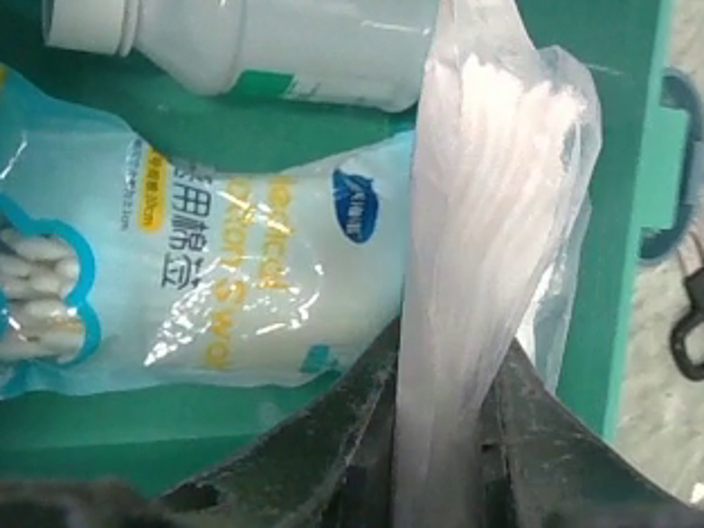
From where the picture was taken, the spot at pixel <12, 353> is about 24.0 centimetres away.
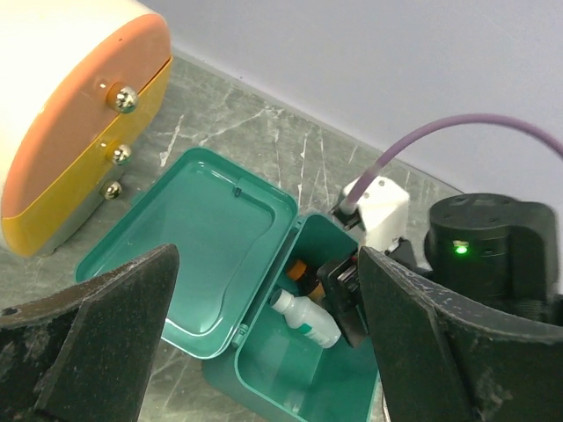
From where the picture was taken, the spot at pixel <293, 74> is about 63.5 centimetres away.
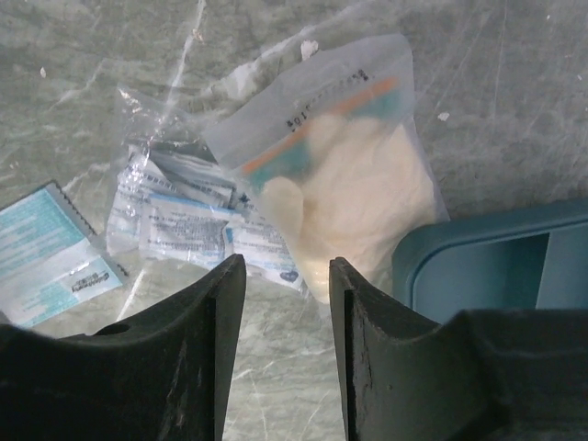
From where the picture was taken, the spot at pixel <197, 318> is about 8.5 centimetres away.
